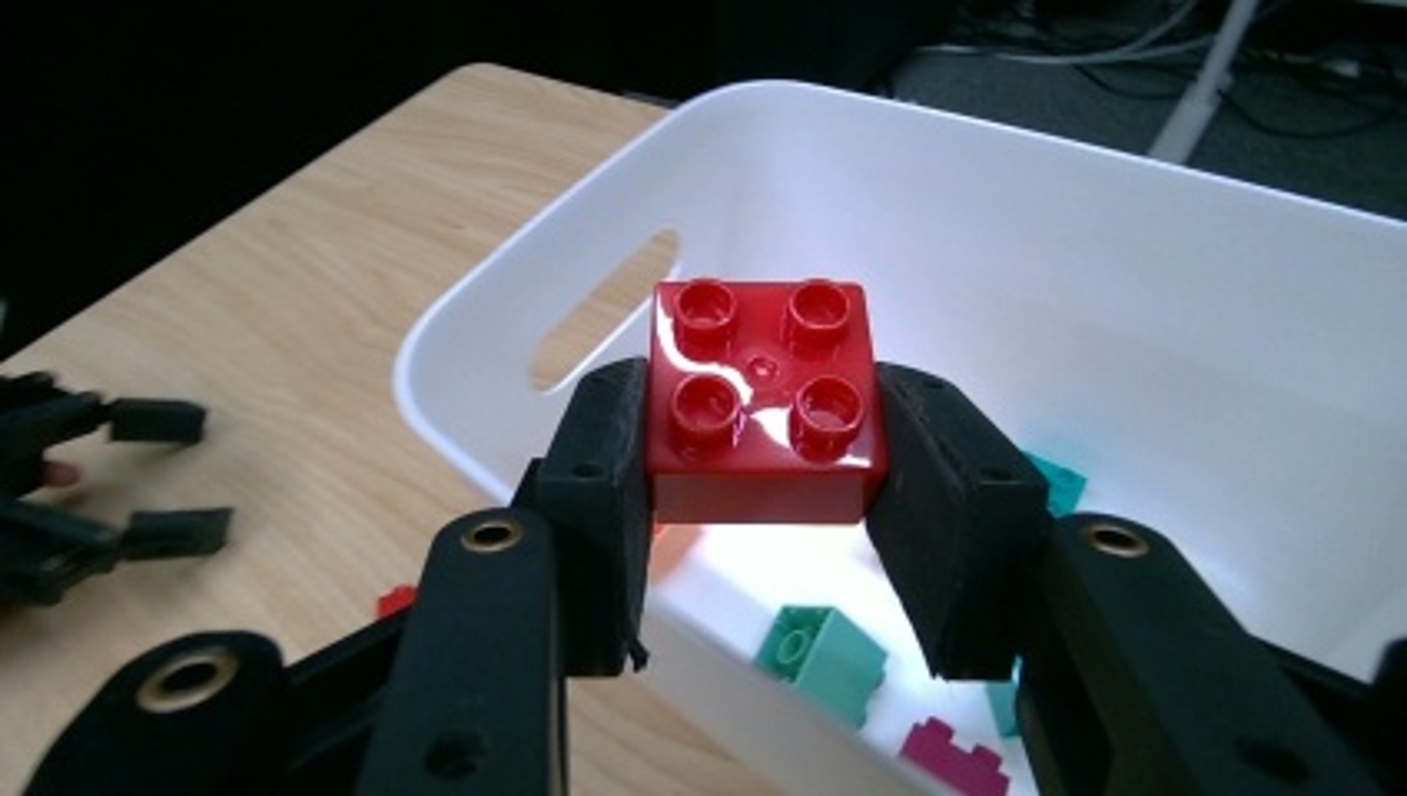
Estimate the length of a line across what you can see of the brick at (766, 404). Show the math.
True size ≈ 3.7 cm
Edges: (766, 283), (766, 522)
Size in pixels = 522 - 283 = 239 px
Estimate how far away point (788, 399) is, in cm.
10.0
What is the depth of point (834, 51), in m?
1.54
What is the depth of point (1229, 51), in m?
1.45
